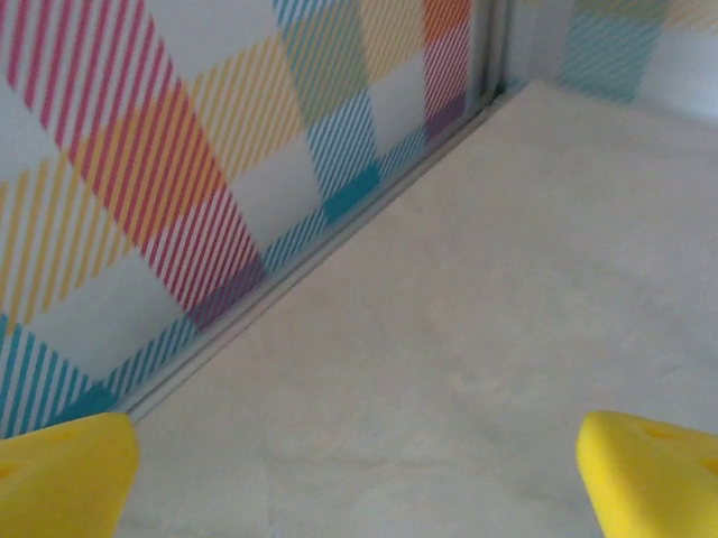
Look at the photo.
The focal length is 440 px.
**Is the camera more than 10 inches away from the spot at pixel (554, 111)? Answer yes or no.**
Yes

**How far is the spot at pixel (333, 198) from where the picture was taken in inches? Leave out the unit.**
18.3

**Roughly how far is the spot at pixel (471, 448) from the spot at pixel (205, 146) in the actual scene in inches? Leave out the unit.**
10.9

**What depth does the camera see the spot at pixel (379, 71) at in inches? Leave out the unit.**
16.8

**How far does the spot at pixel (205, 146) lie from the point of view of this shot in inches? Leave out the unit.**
12.8

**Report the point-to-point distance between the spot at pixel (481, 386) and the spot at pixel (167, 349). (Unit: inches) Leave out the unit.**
10.6

